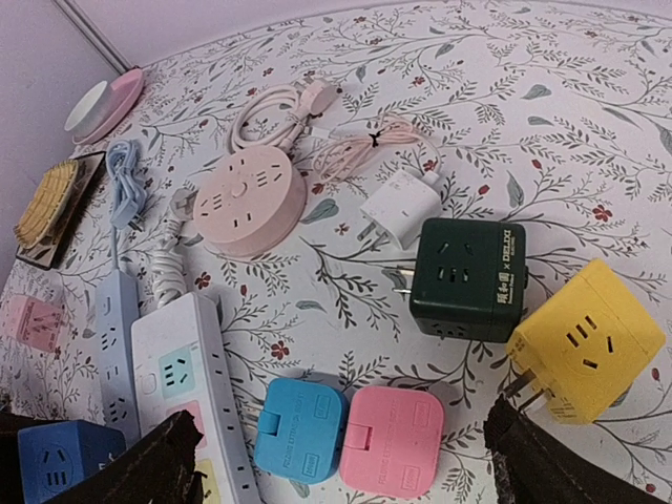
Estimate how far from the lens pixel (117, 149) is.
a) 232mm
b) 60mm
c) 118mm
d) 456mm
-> d
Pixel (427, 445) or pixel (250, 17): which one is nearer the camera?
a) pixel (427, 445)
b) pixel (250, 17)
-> a
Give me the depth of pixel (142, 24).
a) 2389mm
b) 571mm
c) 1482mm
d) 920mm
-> b
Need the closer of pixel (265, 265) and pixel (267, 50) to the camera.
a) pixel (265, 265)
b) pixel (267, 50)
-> a
